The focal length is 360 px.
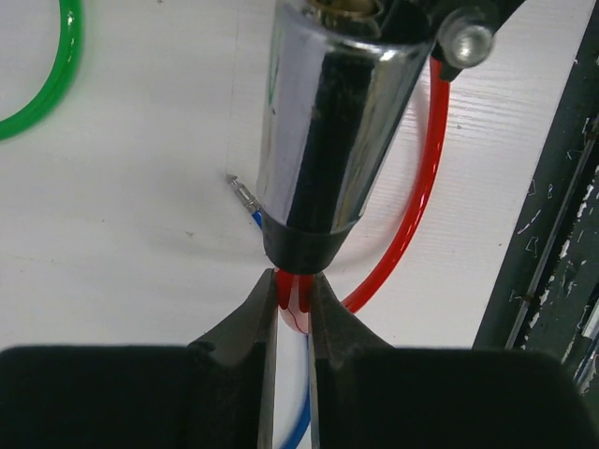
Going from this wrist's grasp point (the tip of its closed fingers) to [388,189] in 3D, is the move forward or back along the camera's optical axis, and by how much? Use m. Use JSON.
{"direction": "forward", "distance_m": 0.141}

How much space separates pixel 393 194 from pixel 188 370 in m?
0.271

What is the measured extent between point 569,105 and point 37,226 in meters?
0.446

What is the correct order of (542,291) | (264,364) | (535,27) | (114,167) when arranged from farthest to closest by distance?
(542,291), (114,167), (535,27), (264,364)

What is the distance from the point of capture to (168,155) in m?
0.286

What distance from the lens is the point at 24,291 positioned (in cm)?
33.4

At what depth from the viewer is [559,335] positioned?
33.0cm

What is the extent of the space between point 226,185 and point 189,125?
5.3 cm

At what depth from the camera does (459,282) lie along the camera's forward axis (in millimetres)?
317

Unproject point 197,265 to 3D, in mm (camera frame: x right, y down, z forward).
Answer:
(-92, 31, 318)

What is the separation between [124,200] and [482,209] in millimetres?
294

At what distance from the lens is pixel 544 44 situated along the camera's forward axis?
0.252 metres

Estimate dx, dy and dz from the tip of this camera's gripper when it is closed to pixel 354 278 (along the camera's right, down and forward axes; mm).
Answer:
(49, 24, 168)

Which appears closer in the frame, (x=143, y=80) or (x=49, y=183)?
(x=143, y=80)

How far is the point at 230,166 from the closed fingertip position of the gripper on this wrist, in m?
0.163

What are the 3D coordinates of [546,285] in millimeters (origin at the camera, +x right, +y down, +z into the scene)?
(214, 49, 315)

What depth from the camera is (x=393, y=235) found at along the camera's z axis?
0.303 metres

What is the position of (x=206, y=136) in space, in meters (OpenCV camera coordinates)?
(-0.074, -0.072, 0.280)

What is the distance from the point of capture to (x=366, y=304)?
1.071 feet

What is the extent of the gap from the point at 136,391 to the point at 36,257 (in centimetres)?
36.5

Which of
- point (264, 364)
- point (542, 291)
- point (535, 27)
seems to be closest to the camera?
point (264, 364)

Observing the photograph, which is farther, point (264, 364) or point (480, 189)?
point (480, 189)

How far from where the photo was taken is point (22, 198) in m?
0.302

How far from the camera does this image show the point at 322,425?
2.67 inches

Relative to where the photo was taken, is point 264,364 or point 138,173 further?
point 138,173

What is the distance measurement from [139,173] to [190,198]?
0.146 ft

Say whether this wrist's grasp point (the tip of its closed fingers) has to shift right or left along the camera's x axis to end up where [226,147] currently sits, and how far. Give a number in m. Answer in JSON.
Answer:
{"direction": "left", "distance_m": 0.055}
